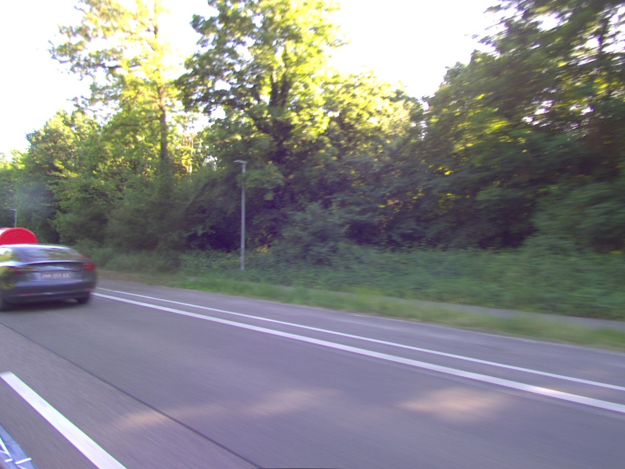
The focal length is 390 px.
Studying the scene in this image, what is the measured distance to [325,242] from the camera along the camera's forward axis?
646 inches

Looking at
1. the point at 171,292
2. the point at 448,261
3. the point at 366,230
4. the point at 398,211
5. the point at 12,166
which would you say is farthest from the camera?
the point at 12,166

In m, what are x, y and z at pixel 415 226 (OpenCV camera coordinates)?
(4.62, -0.37, 17.69)

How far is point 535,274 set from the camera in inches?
439

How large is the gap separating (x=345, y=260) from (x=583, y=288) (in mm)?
7531

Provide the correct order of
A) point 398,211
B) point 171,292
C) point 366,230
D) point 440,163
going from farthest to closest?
point 398,211 > point 366,230 > point 440,163 > point 171,292

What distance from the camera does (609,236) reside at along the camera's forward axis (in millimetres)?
11797

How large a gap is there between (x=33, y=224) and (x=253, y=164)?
38591mm

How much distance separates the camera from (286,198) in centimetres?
2199

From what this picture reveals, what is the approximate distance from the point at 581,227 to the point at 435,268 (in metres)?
4.47

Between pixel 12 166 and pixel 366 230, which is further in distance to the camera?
pixel 12 166

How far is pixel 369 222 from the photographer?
17.7 metres

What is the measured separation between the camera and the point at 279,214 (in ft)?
66.0

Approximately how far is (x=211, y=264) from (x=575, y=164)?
17.3m

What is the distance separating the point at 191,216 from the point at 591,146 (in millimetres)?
22015

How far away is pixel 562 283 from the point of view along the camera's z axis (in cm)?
1033

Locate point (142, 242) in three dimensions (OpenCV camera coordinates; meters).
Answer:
(-5.79, 0.26, 13.07)

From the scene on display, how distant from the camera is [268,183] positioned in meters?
17.3

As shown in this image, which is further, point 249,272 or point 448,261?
point 249,272

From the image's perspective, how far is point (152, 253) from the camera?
524 inches

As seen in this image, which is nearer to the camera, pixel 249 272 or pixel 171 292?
pixel 171 292

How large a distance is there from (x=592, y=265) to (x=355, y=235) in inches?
433

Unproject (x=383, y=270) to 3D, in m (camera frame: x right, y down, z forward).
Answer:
(2.47, 1.23, 13.68)
